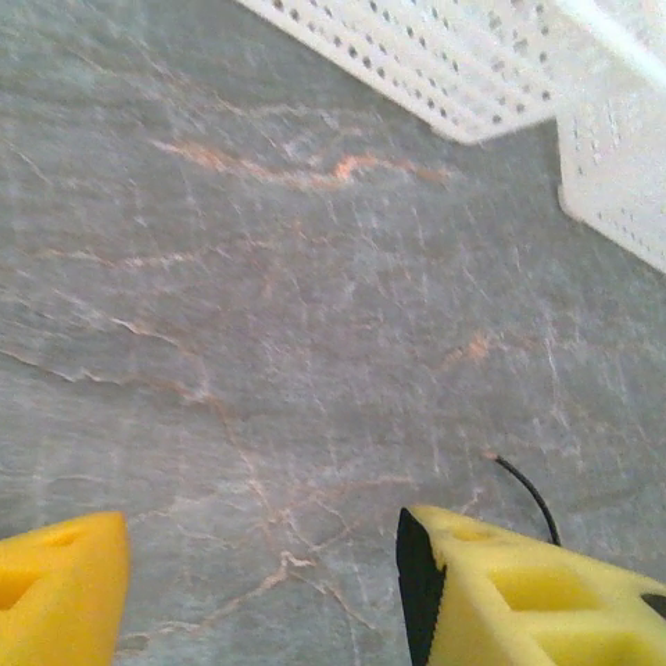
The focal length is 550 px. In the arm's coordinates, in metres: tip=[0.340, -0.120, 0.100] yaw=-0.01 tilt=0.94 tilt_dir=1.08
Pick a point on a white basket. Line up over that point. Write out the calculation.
White basket: pixel (480, 68)
Where the gripper would land: (108, 536)
Offset right in the picture ~ 0.138 m
Offset up in the picture ~ 0.200 m
Picture right, in the arm's axes = (cos(yaw), sin(yaw)) = (cos(-0.01), sin(-0.01)) = (1.000, -0.010)
Picture up, in the arm's axes = (-sin(yaw), cos(yaw)) = (0.010, 1.000)
Move = offset right * picture right + offset up * picture up = 0.138 * (1.000, -0.010) + 0.200 * (0.010, 1.000) = (0.140, 0.199) m
Goal = tip + move = (0.340, -0.120) + (0.140, 0.199) = (0.480, 0.079) m
Distance to move = sqrt(0.140**2 + 0.199**2) = 0.243 m
Already lined up (within 0.02 m)? 0.243 >= 0.02, so no
